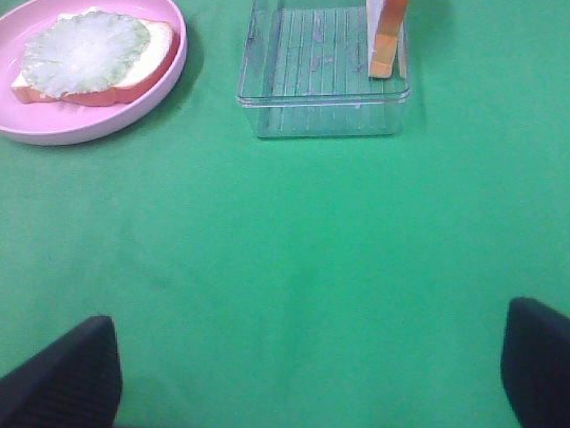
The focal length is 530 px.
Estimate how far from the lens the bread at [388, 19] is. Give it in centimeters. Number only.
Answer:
40.4
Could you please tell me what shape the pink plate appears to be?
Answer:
The pink plate appears to be round, though part of it is out of view.
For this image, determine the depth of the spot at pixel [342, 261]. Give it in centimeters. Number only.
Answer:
36.1
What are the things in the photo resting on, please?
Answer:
A smooth green surface
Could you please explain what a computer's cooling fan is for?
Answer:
A cooling fan moves air through a computer to carry heat away from its parts.
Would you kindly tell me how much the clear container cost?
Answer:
I'm sorry, but I can't tell the clear container's price from a photo.
